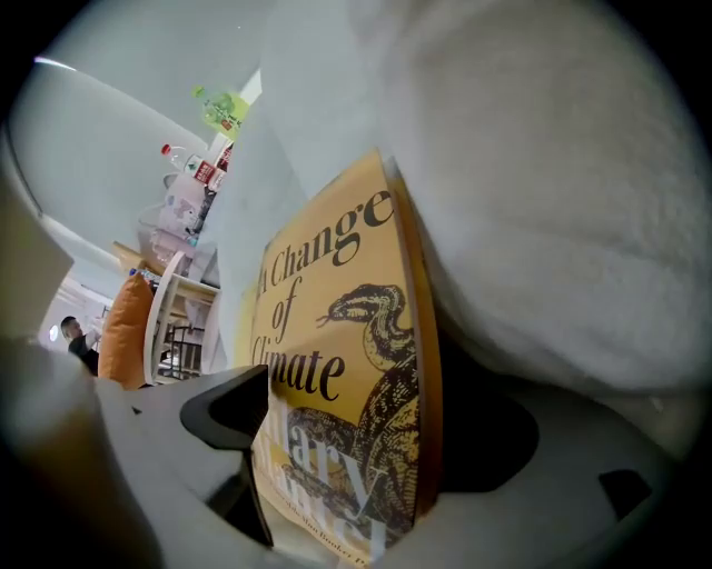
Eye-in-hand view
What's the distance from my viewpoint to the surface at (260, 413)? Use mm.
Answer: 100 mm.
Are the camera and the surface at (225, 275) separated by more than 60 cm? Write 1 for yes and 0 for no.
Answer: 0
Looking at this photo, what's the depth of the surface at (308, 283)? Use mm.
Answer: 117 mm.
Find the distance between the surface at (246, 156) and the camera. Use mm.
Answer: 220 mm.
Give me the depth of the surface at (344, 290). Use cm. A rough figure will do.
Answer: 10 cm.
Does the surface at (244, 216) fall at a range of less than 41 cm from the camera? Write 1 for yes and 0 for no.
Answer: 1
